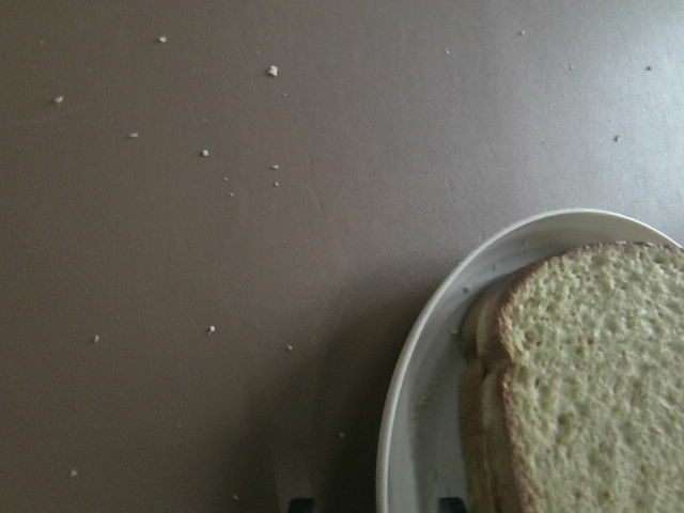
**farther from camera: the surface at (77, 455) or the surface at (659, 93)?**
the surface at (659, 93)

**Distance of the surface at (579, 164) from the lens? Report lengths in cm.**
24.1 centimetres

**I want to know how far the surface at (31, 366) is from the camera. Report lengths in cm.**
14.4 centimetres

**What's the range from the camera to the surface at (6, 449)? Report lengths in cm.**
13.8 centimetres

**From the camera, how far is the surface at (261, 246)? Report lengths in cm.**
17.5 centimetres

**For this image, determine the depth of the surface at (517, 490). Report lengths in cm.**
14.9 centimetres

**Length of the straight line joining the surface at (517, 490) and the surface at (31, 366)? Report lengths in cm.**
14.8 centimetres

